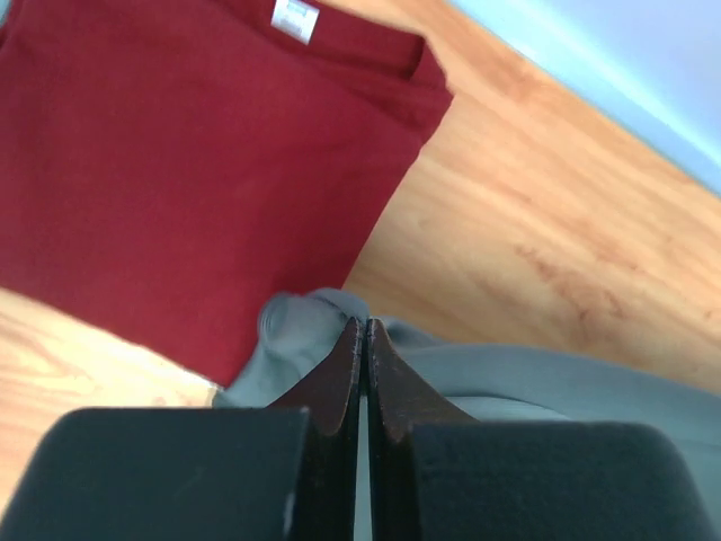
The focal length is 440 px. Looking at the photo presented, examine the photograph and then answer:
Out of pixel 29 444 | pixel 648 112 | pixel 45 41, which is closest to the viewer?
pixel 45 41

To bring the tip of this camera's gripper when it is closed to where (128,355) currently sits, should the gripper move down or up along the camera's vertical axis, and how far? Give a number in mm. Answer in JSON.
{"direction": "down", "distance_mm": 32}

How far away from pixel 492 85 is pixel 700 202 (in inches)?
9.08

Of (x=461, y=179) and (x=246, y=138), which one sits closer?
(x=246, y=138)

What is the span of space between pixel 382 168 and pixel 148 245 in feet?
0.479

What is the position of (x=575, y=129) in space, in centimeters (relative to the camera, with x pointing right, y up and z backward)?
(16.6, 11.6, -35.1)

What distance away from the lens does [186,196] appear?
25.3 centimetres

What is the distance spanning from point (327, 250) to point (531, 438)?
248 millimetres

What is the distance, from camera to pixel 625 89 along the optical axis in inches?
13.83

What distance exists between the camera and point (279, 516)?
0.095ft

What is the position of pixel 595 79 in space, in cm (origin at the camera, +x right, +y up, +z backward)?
(18.2, 15.6, -34.8)

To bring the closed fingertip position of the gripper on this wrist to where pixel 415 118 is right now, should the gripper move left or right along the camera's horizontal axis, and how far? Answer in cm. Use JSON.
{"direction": "right", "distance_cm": 3.2}

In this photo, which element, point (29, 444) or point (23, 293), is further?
point (29, 444)

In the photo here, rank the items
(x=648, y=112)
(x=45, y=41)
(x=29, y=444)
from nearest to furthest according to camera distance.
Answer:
(x=45, y=41)
(x=29, y=444)
(x=648, y=112)

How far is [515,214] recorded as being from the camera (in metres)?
0.345

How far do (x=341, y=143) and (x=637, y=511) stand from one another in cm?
26.0

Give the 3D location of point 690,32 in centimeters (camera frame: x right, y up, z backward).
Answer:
(20.9, 15.7, -28.3)

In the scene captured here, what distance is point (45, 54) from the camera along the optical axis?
23.0cm

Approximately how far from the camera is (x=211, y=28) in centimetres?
24.4

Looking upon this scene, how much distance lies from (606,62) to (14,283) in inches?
16.94

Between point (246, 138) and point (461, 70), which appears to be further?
point (461, 70)

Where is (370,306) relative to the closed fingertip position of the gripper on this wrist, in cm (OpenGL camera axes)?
(0.2, -0.3, -17.2)

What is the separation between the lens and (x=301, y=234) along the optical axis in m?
0.269

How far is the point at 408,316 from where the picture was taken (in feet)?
1.082

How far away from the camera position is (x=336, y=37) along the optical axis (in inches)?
11.13

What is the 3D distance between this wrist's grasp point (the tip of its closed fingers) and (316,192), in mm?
141

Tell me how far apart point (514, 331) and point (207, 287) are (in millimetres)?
238
